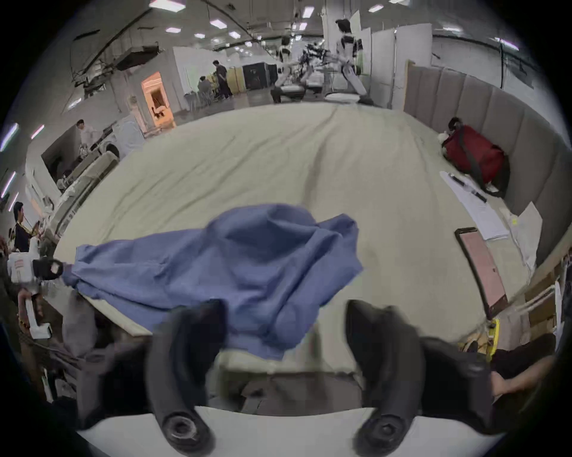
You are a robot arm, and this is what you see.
In three-dimensional space, how far apart are the spot at 243,363 and the spot at 250,90? Report lengths in m. Answer in a sentence.
The 3D distance between the spot at 243,363 and the spot at 250,90 comes to 8.208 meters.
From where this photo was taken, how far away is the spot at 250,90? Report lengths in m. Answer in a sentence.
The distance from the camera to the spot at 250,90 is 5.503 meters.
The spot at 317,152 from the spot at 206,106, distance? Report lengths in m. Answer in a sentence.
The distance from the spot at 317,152 to the spot at 206,106 is 6.757 meters.
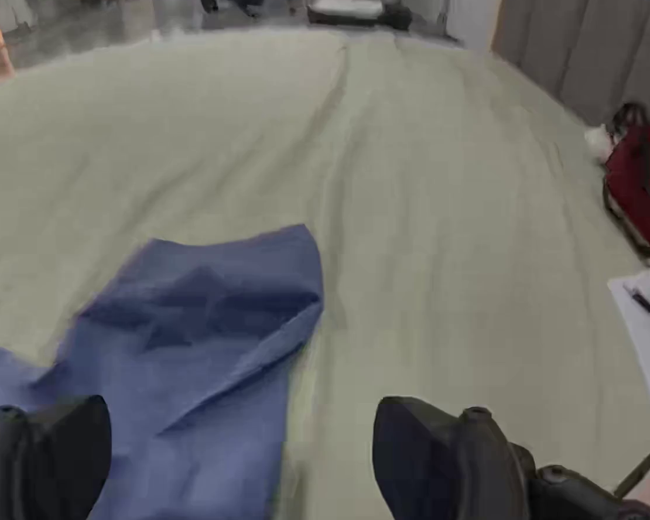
In three-dimensional space, how far apart are the spot at 416,284 and the spot at 304,333? Report lengths in m. Answer in a sentence.
The 3D distance between the spot at 416,284 and the spot at 304,333 comes to 0.094 meters.
From where this photo was taken, how far away is the spot at 442,96? Report lengths in m. Answer in a sentence.
The distance from the camera to the spot at 442,96 is 0.478 meters.
The spot at 178,323 from the spot at 519,332, distance? Report lengths in m. Answer in a sentence.
The distance from the spot at 178,323 to the spot at 519,332 is 0.244 meters.
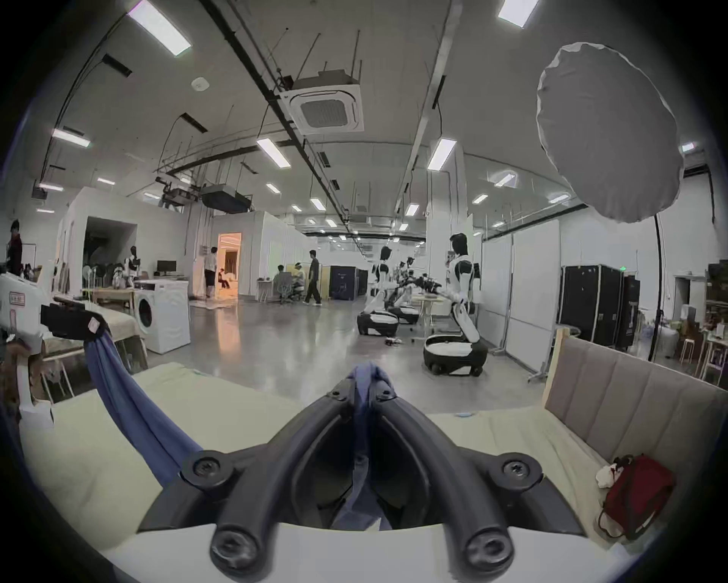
In three-dimensional space, how far apart are the spot at 494,184 and the spot at 287,304? Report lengths in m. Answer in a sentence.
The 3D distance between the spot at 494,184 and the spot at 287,304 comes to 7.881 meters.
From where this photo was taken, how far away is the spot at 371,109? Report lengths in m. Answer in a sentence.
The distance from the camera to the spot at 371,109 is 3.981 meters.
The spot at 525,324 from the spot at 510,136, distance? Report lengths in m. Answer in a sentence.
The distance from the spot at 525,324 to the spot at 510,136 is 5.199 meters.
